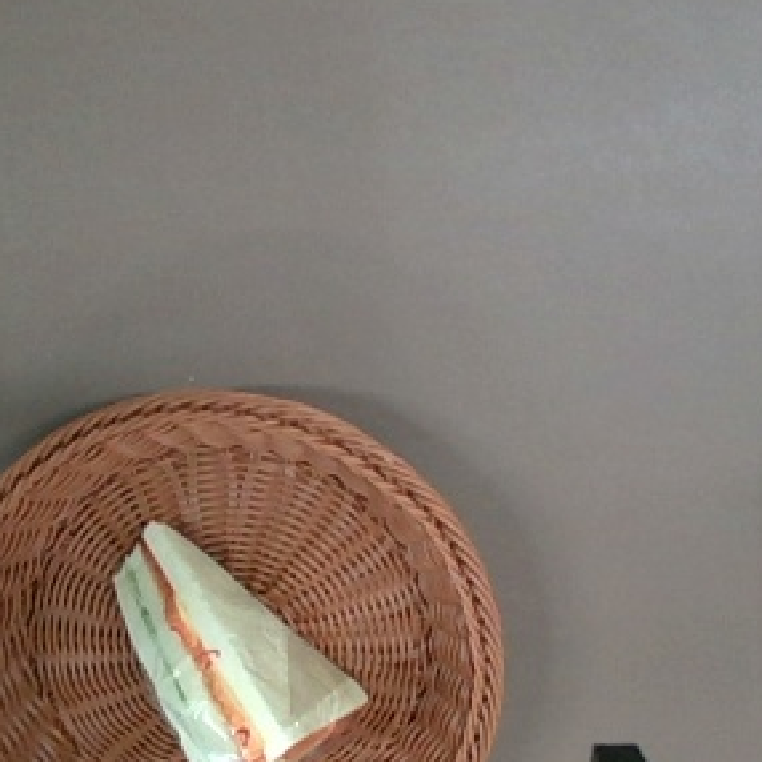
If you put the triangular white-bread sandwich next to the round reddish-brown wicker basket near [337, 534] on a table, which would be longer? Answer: The round reddish-brown wicker basket.
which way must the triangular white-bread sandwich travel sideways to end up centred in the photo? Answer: Right.
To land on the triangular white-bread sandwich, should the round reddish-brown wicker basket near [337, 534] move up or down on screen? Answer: Down.
